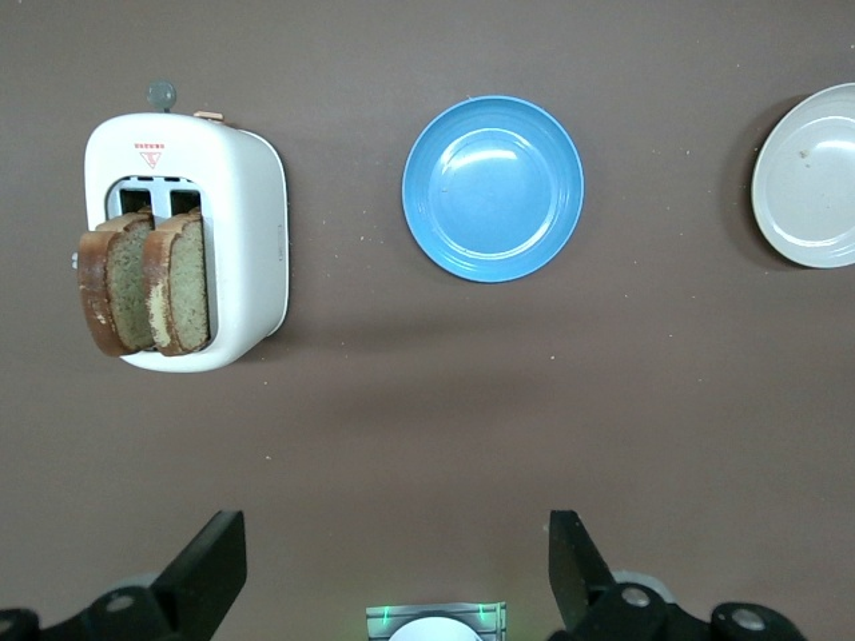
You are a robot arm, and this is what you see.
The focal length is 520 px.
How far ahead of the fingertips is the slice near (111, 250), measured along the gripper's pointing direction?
I'd say 0.221m.
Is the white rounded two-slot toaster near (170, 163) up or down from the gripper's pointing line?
Shift up.
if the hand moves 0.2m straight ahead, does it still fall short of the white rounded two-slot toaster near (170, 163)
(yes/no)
yes
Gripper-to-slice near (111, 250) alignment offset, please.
0.225m left and 0.099m up in the tool frame.
